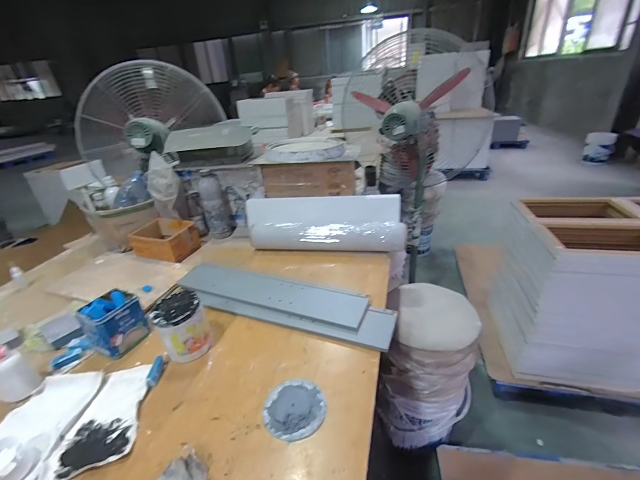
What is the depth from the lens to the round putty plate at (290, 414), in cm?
57.4
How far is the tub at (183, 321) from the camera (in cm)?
69.5
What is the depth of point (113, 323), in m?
0.686
